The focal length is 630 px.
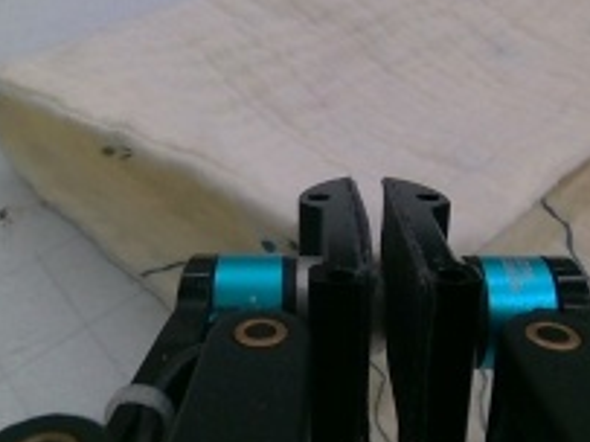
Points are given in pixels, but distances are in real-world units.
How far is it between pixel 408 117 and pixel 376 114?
0.41 inches

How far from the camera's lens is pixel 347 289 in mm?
79

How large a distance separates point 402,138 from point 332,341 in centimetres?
12.0

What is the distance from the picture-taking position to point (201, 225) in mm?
144

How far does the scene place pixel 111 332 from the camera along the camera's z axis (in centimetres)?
14.6

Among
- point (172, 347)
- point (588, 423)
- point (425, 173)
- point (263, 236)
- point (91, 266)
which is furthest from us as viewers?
point (425, 173)

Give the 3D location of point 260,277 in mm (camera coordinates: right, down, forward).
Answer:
(-5, 8, 85)

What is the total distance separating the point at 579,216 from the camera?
176mm

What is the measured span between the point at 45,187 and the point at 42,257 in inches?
0.76

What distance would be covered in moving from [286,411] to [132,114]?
116mm

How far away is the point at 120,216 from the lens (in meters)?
0.156

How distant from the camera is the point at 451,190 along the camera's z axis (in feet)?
0.572

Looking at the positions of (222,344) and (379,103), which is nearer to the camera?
(222,344)

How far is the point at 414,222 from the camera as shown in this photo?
9.3cm

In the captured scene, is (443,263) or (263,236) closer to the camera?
(443,263)

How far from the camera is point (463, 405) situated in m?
0.081

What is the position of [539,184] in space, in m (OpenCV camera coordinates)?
(0.067, -0.010, 0.172)

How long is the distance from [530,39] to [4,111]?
18.4cm

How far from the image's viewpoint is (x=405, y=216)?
95 millimetres

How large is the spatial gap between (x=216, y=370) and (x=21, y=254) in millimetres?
111

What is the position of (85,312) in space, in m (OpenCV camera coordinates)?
(-0.049, 0.021, 0.149)

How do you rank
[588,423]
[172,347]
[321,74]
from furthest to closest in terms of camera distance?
[321,74] → [172,347] → [588,423]

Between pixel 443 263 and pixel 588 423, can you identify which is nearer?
pixel 588 423
